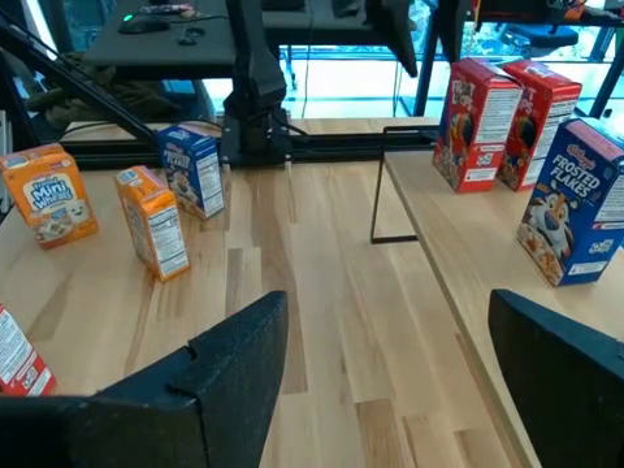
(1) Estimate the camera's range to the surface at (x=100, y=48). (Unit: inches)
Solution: 41 inches.
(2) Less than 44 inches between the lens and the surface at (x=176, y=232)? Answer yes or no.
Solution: Yes.
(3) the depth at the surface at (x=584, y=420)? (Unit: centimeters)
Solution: 6 centimeters.
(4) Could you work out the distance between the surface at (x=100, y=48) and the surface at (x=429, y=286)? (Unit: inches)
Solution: 38 inches.
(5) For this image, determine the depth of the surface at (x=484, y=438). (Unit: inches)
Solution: 16 inches.
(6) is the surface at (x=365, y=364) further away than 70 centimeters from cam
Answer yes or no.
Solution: No.
